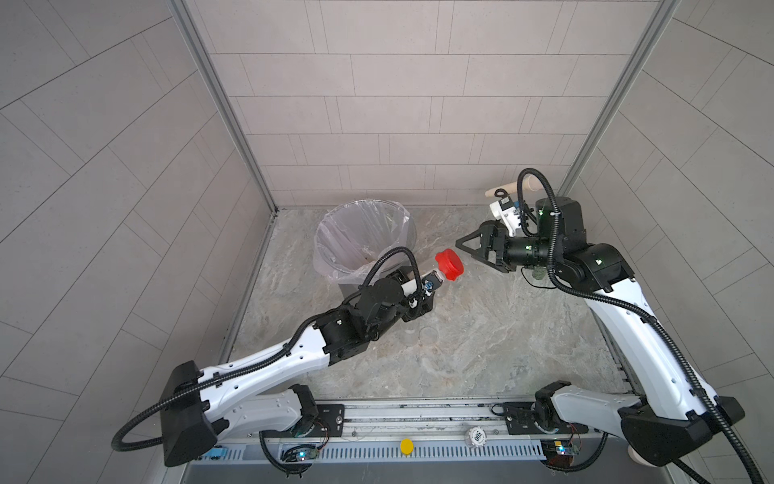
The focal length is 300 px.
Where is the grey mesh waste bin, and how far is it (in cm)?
(350, 237), 89.5 cm
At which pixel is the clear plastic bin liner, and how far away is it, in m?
(350, 237), 0.889 m
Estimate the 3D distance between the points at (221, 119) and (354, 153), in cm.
42.5
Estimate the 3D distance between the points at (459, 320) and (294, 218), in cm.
74.3
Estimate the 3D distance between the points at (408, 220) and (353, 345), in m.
0.393
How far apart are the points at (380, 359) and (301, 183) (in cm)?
72.1
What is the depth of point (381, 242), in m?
0.904
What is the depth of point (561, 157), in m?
1.087
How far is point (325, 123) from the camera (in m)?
0.981
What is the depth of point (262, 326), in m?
0.898
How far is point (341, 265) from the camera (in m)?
0.709
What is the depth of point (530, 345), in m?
0.870
